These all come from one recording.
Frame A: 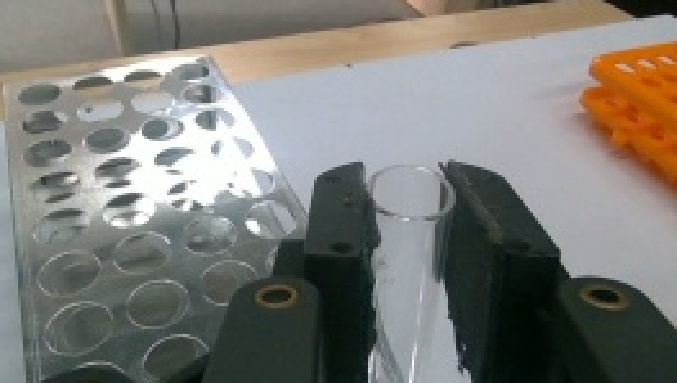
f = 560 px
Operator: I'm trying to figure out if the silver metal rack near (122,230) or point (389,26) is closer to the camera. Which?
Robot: silver metal rack near (122,230)
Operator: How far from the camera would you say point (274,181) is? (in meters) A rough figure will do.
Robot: 0.23
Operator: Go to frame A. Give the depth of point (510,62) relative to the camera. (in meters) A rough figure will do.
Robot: 0.48
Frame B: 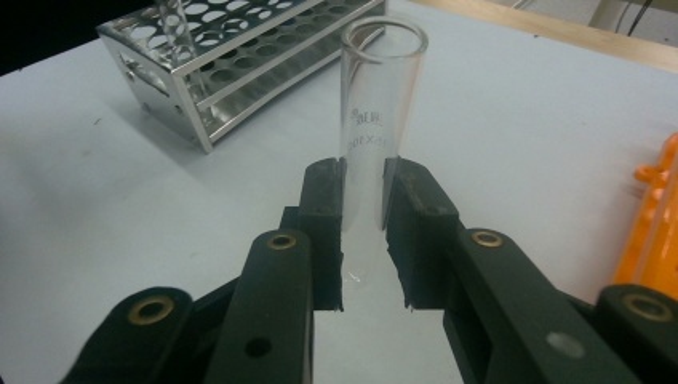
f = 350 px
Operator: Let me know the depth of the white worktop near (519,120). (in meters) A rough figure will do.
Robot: 0.28
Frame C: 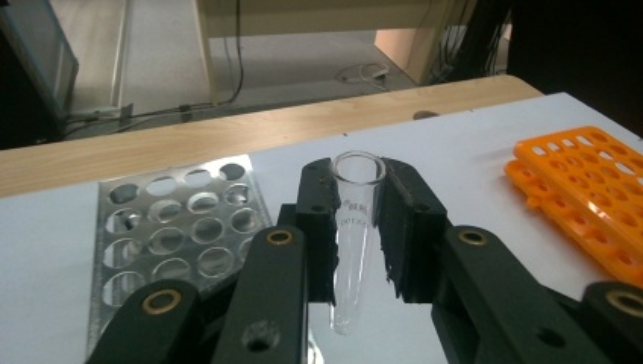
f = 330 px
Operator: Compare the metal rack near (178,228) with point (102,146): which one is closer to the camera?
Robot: metal rack near (178,228)
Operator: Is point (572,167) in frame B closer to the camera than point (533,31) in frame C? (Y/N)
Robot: Y
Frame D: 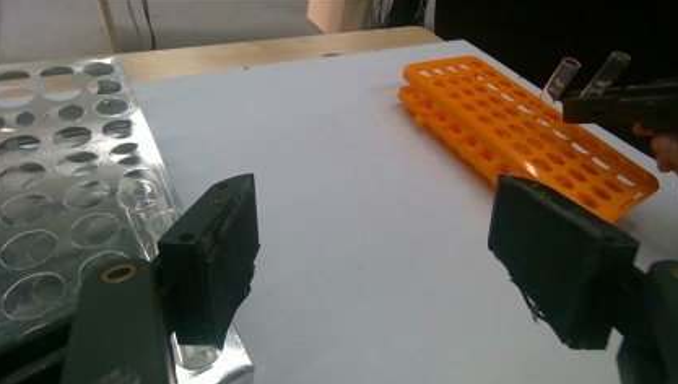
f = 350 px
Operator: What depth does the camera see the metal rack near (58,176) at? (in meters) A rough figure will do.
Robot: 0.17
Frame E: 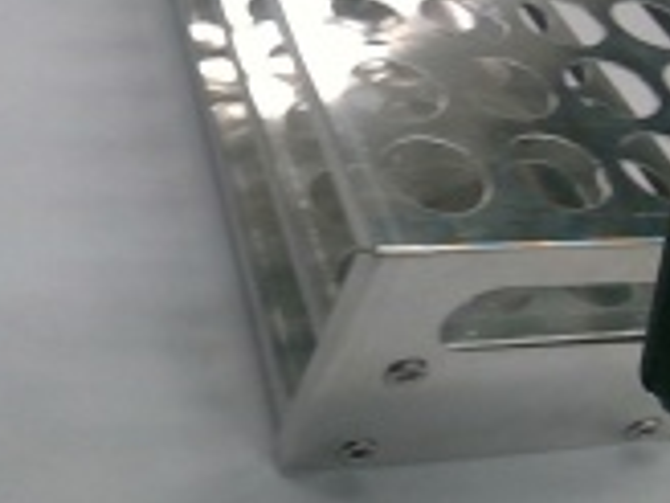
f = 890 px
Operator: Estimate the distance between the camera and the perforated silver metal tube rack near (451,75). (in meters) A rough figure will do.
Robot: 0.18
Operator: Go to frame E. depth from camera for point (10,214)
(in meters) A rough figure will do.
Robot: 0.23
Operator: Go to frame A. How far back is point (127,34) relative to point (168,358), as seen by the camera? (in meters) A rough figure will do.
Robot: 1.41
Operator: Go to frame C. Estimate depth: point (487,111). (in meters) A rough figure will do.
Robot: 0.46
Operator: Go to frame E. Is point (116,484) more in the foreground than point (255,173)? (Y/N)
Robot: Y
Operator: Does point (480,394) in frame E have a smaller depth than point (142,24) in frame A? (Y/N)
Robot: Y
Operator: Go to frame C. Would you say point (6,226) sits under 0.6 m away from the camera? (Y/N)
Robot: Y
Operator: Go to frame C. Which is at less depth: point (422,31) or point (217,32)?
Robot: point (217,32)
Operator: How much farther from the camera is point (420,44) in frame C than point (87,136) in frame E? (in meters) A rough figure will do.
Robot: 1.44
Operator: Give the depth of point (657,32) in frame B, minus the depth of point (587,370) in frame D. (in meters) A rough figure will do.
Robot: 1.26
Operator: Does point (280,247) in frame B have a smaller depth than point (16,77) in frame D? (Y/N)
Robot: Y
